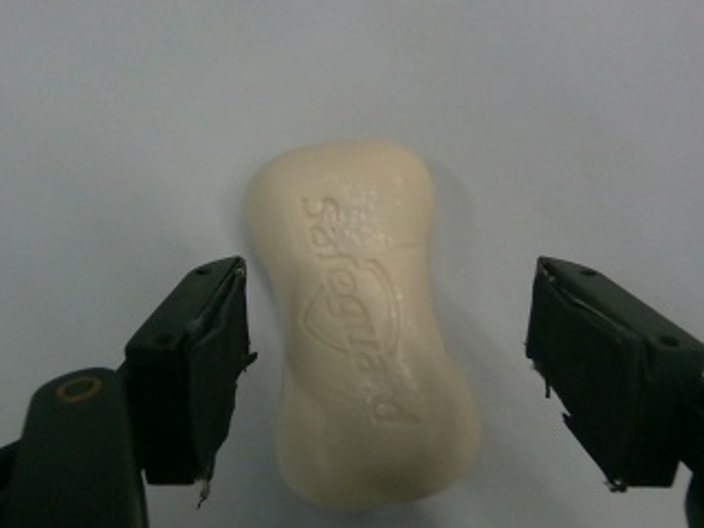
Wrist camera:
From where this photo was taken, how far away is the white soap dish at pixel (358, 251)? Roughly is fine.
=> Can't see any white soap dish
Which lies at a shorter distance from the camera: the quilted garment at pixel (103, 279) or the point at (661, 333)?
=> Not in this picture
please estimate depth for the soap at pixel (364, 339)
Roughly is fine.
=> 4 inches
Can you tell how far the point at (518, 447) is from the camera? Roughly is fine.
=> 5 inches
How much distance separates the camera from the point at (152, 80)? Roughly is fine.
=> 6 inches
